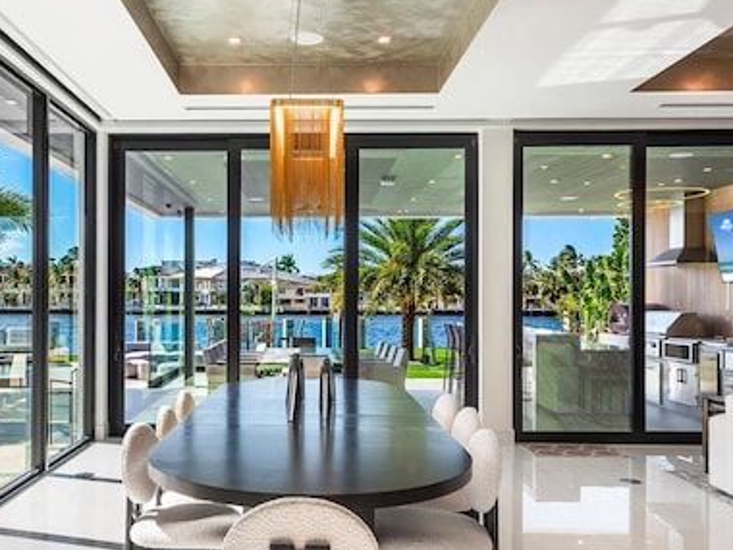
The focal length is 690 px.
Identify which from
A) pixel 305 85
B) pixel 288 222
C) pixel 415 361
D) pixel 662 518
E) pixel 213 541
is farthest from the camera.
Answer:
pixel 415 361

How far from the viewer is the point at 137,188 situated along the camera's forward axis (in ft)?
21.7

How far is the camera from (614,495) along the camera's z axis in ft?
16.3

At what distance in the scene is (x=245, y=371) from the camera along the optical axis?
665 centimetres

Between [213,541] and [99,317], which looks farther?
[99,317]

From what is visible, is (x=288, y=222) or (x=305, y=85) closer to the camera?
(x=288, y=222)

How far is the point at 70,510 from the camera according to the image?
4165mm

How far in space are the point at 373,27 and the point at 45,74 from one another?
2387 mm

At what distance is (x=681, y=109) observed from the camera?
6.33 metres

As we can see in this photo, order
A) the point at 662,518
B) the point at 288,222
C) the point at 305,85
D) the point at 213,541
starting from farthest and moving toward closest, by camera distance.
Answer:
the point at 305,85
the point at 662,518
the point at 288,222
the point at 213,541

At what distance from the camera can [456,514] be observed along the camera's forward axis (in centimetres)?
297

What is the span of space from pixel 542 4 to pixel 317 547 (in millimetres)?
3232

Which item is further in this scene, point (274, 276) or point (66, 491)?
point (274, 276)

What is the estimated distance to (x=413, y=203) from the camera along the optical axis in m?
6.86

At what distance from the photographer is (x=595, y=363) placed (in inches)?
272

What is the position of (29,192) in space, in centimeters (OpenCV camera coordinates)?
(-249, -62, 485)

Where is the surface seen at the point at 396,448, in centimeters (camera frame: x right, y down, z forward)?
(11, 66, 264)

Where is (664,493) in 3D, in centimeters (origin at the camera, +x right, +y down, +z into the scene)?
(208, 155, 510)

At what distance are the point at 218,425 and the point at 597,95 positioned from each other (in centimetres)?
426

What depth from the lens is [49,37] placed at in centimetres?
405

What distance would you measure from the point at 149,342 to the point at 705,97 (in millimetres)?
5354

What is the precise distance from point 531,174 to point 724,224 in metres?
2.03

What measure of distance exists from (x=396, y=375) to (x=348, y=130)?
2400mm
